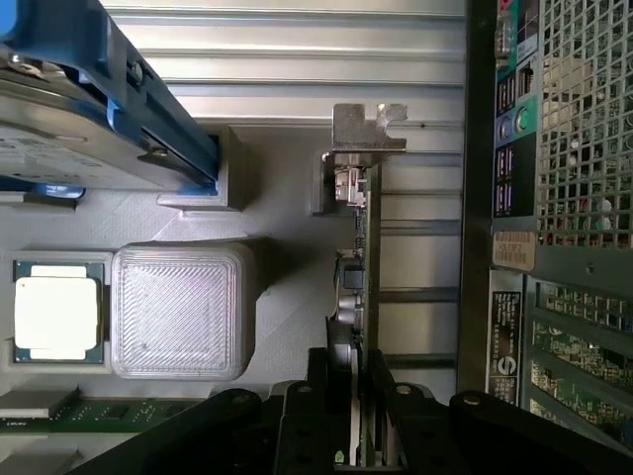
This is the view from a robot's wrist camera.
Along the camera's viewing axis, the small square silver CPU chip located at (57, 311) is 19.8 centimetres out.
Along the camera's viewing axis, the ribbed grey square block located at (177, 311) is 7.8 centimetres out.
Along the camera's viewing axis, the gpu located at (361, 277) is 14.7 centimetres out.
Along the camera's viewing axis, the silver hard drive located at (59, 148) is 11.8 centimetres out.
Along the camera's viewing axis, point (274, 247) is 21.7 centimetres out.
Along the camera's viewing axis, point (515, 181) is 18.9 centimetres out.
